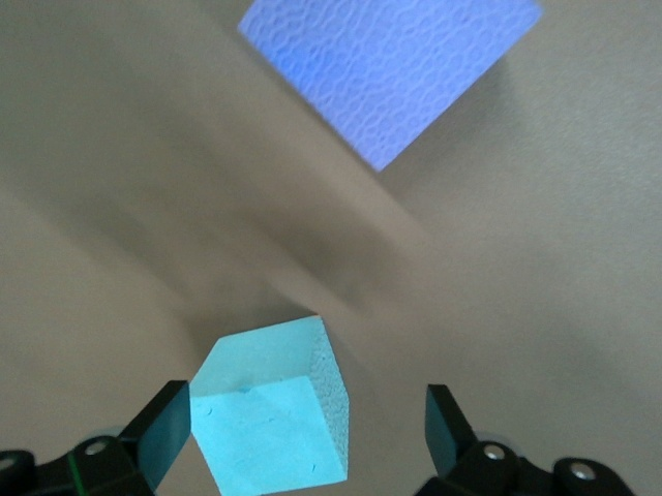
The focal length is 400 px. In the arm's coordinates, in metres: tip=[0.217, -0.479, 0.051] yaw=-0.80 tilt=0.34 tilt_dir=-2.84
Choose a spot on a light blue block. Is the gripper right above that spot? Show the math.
Light blue block: pixel (270, 413)
Spot straight below the gripper: (309, 401)
Offset right in the image: about -0.017 m
Offset up in the image: about -0.007 m
Image right, in the arm's axes = (cos(yaw), sin(yaw)) = (cos(-0.80), sin(-0.80)) = (0.697, -0.717)
Image up, in the arm's axes = (-sin(yaw), cos(yaw)) = (0.717, 0.697)
Move = offset right * image right + offset up * image up = -0.017 * (0.697, -0.717) + (-0.007) * (0.717, 0.697) = (-0.017, 0.007) m
New position = tip + move = (0.217, -0.479) + (-0.017, 0.007) = (0.200, -0.472) m
Length of the move = sqrt((-0.017)^2 + 0.007^2) = 0.018 m
Lined up (within 0.02 m)? 0.018 < 0.02, so yes
